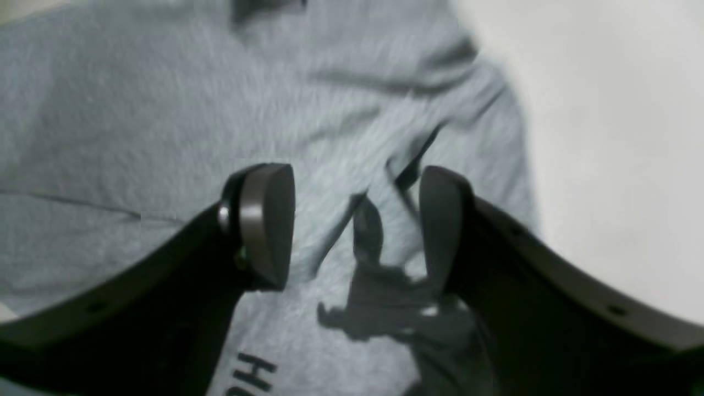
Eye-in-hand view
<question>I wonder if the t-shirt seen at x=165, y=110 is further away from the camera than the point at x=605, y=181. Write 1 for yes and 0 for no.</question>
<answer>1</answer>
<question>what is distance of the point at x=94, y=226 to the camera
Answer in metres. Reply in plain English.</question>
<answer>The point at x=94, y=226 sits 0.277m from the camera.</answer>
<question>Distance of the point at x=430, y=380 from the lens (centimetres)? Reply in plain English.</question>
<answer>In this image, the depth of the point at x=430, y=380 is roughly 22.2cm.</answer>
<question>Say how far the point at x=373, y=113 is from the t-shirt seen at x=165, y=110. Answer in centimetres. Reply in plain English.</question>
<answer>The distance of the point at x=373, y=113 from the t-shirt seen at x=165, y=110 is about 18.8cm.</answer>
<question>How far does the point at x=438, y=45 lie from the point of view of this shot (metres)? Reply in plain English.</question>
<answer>Seen from the camera, the point at x=438, y=45 lies at a depth of 0.228m.</answer>
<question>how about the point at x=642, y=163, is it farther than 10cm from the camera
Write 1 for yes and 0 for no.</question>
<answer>1</answer>
